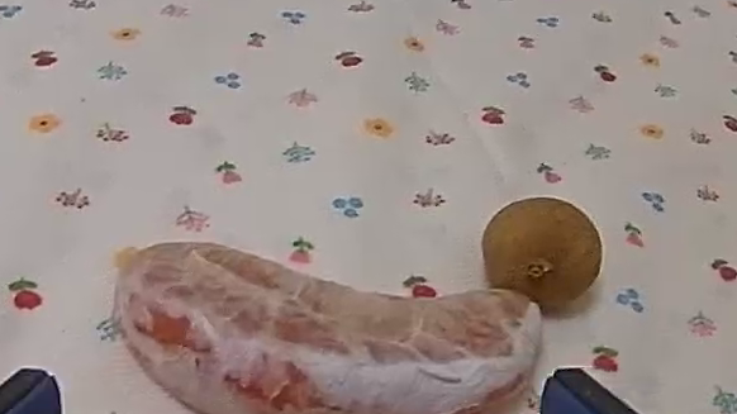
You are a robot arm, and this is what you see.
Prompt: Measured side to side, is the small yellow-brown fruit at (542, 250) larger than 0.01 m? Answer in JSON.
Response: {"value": true}

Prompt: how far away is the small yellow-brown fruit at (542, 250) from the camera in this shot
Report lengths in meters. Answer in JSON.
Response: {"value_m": 0.20}

